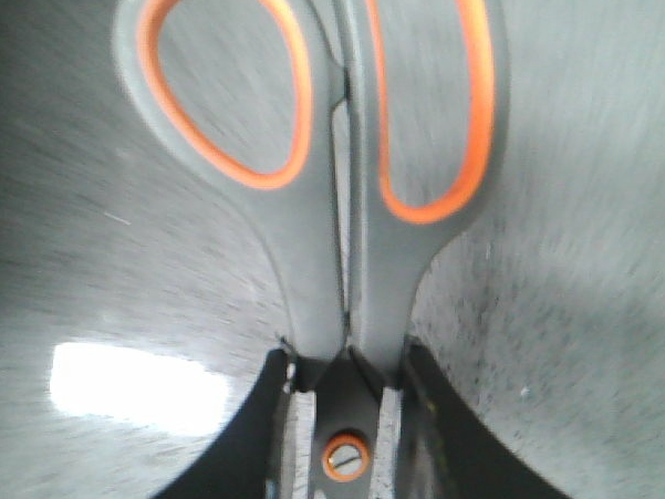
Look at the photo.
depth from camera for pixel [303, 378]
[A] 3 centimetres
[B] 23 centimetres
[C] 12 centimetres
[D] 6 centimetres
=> C
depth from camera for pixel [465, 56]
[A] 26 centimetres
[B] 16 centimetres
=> A
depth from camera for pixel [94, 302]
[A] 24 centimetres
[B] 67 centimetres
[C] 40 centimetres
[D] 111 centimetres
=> A
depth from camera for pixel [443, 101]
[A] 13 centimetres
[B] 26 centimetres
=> B
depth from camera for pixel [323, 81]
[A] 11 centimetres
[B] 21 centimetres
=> A
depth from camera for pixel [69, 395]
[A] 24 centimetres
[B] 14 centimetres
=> A
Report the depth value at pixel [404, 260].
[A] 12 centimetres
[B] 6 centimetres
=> A
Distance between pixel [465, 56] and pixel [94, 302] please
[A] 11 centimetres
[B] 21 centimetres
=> B
